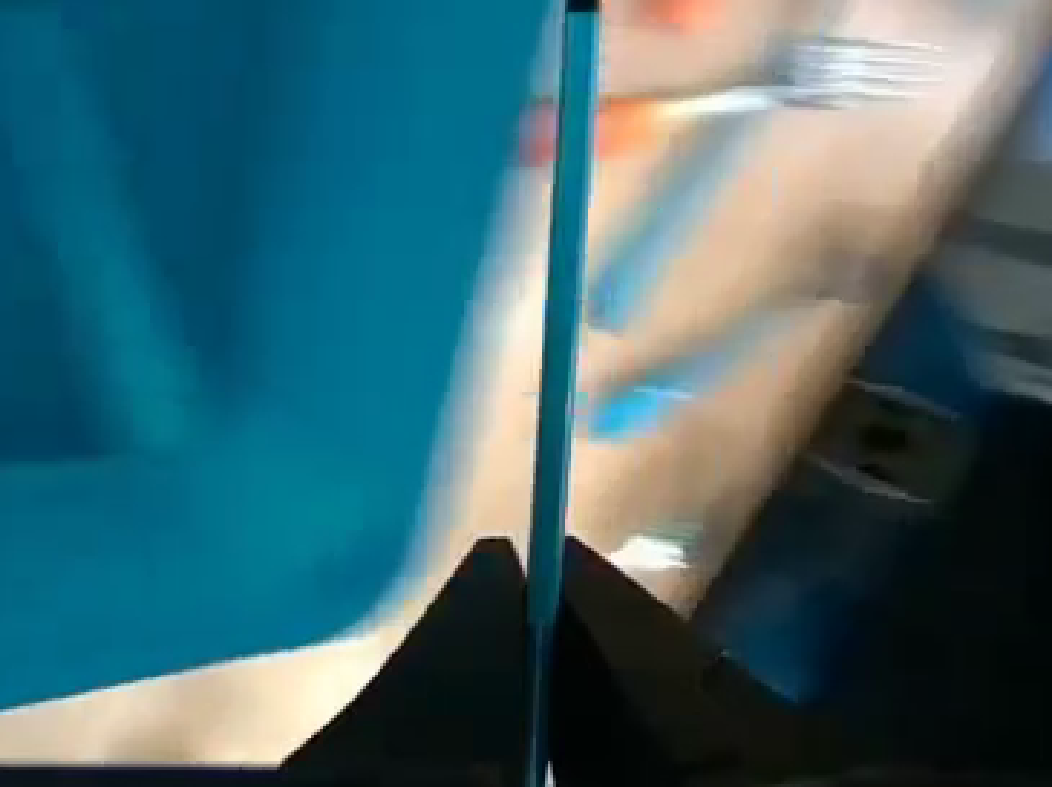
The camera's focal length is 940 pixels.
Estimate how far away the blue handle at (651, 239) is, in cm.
30.8
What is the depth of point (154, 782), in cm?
3.5
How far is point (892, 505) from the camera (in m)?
0.419
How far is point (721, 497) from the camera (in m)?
0.395
